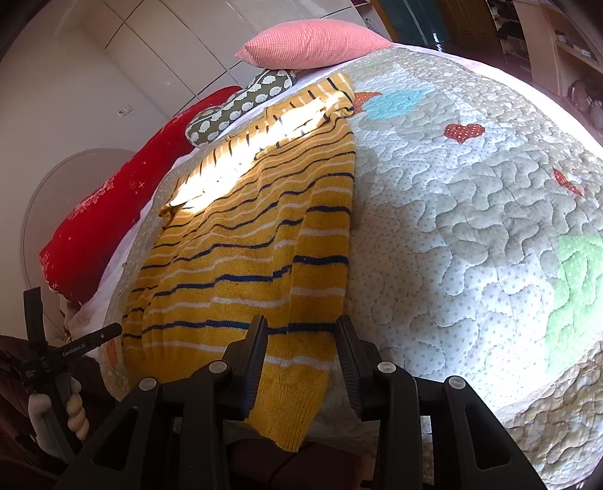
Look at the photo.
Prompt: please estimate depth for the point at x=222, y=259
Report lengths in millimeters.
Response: 209 millimeters

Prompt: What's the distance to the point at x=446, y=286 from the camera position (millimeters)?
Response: 114 millimeters

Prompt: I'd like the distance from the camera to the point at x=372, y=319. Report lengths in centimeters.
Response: 13.0 centimeters

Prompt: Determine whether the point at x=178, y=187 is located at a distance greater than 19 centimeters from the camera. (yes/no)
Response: Yes

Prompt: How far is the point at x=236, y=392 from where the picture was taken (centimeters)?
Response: 6.3 centimeters

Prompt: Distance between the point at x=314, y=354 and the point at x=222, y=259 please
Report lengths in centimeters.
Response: 12.3 centimeters

